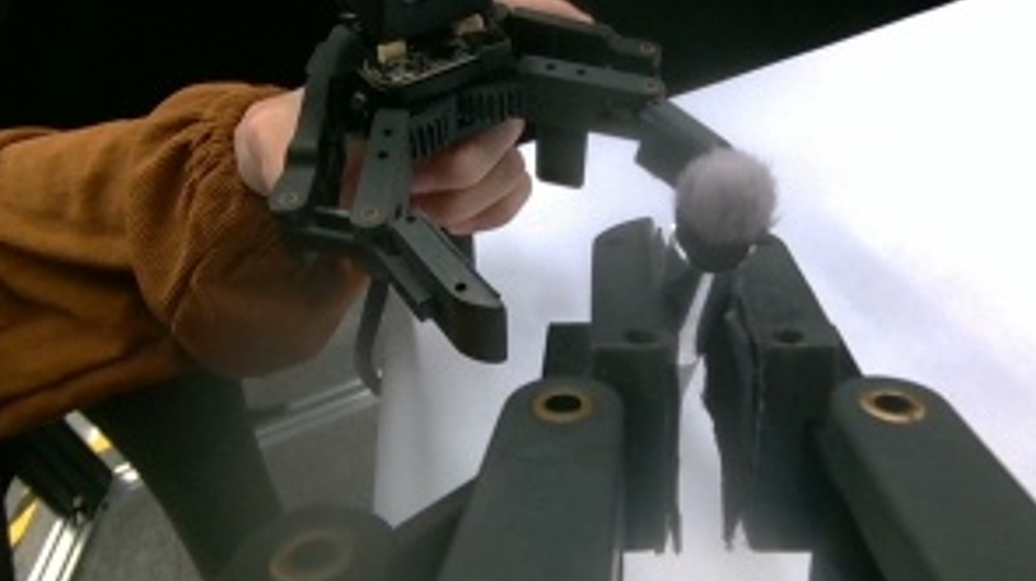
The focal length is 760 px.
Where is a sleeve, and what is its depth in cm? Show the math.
Pixel: (89, 267)
Edge pixels: (68, 135), (123, 388)
Span in the image = √((123 − 68)² + (388 − 135)²) = 259 px
Actual span ≈ 12.1 cm
Distance from the camera = focal length × actual span ÷ span in the image = 760 × 12.1 ÷ 259 = 35.5 cm
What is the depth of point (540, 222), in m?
0.447
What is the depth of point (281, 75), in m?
1.005
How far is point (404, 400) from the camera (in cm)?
34.7
